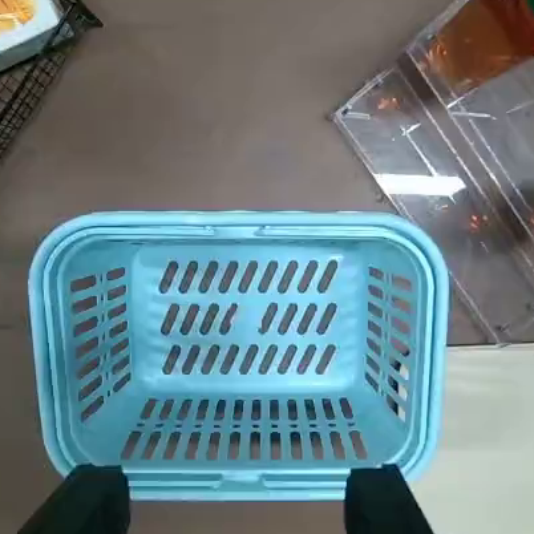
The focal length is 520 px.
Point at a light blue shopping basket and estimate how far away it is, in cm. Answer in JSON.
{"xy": [242, 230], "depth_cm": 39.1}
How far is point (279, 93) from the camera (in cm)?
53.3
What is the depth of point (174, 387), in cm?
58.6
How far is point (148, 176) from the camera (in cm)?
54.8
